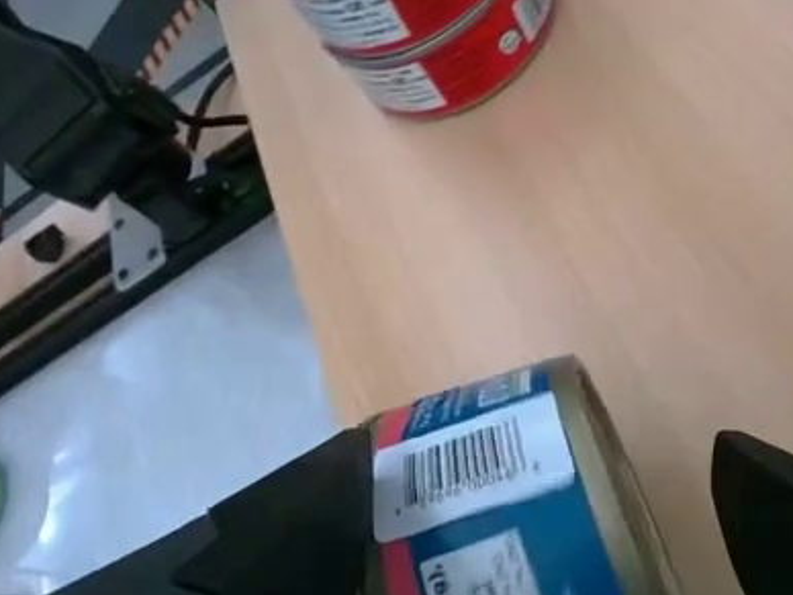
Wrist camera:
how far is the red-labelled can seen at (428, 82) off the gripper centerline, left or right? Left 30 mm.
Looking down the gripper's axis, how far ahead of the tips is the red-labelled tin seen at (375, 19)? 133 mm.
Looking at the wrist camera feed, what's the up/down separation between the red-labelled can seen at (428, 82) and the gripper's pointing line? Up 66 mm.
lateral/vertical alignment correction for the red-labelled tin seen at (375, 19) Left 44 mm, then up 84 mm.
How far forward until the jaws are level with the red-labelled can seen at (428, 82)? 153 mm.
